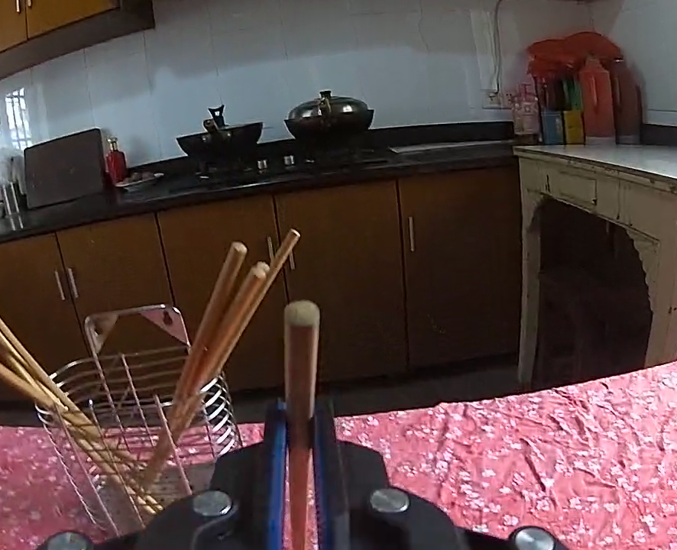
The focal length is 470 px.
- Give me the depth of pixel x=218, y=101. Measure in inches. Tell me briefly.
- From the viewpoint of this photo, pixel x=218, y=101 is 72.3 inches away.
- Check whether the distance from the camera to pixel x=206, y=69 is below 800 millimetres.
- nope
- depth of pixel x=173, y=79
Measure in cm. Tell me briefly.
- Pixel x=173, y=79 is at a depth of 179.4 centimetres.
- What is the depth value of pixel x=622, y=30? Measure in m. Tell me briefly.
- The distance between the lens and pixel x=622, y=30 is 1.598 metres.
